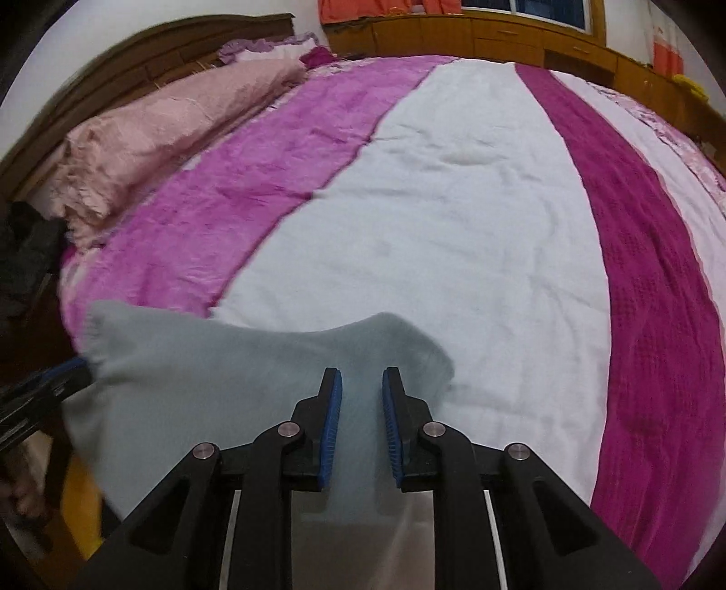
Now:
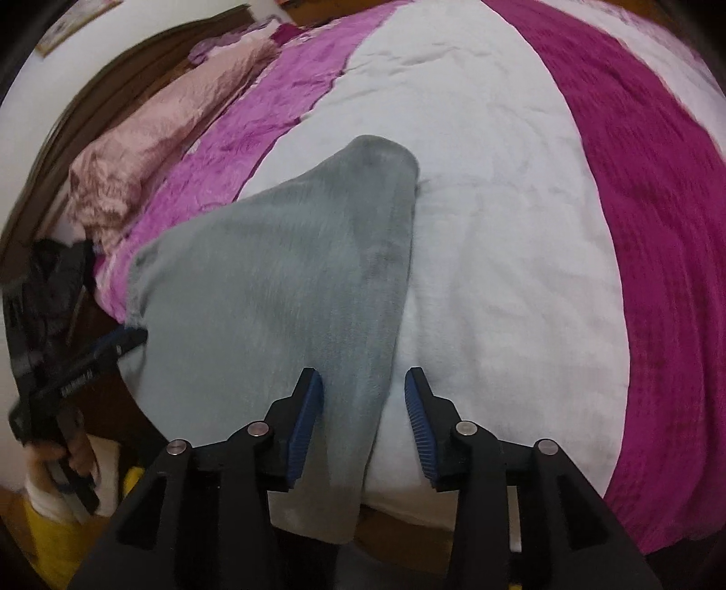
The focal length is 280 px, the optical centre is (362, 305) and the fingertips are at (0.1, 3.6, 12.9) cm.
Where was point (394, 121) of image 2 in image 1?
[424, 263]
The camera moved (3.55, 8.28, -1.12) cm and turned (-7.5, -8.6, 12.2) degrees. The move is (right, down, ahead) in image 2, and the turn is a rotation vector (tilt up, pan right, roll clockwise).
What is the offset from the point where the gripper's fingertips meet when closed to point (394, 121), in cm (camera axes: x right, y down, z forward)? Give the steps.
Same point in image 1: (424, 263)
Lens distortion: too large to triangulate
Estimated depth ≈ 18.5 cm
Right of the camera ≈ 2.5 cm
Down from the camera ≈ -14.4 cm
From the fingertips = (right, down, depth) - fingertips = (2.5, -14.4, 18.5) - (0.1, 3.6, 12.9) = (2.4, -18.0, 5.6) cm
Between the fingers? no
